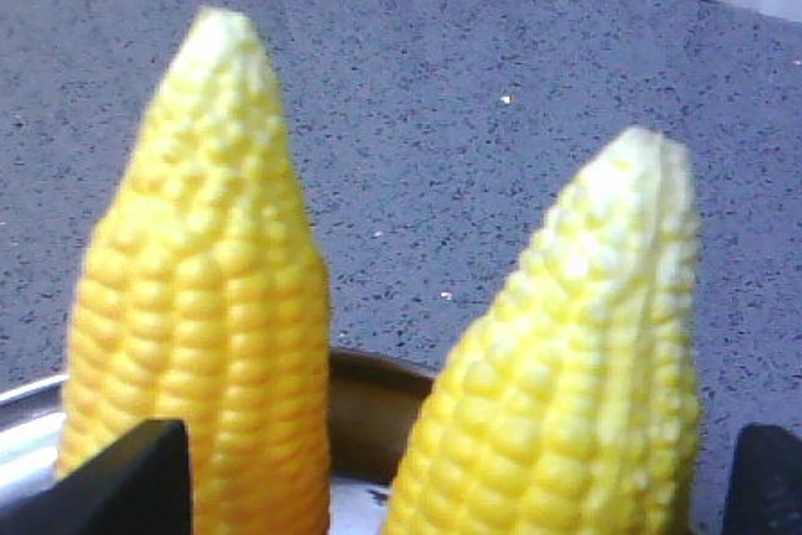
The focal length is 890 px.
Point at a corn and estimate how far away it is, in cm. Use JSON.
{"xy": [201, 293], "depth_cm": 13.0}
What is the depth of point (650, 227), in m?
0.109
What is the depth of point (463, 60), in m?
0.445
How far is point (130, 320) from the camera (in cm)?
13.2
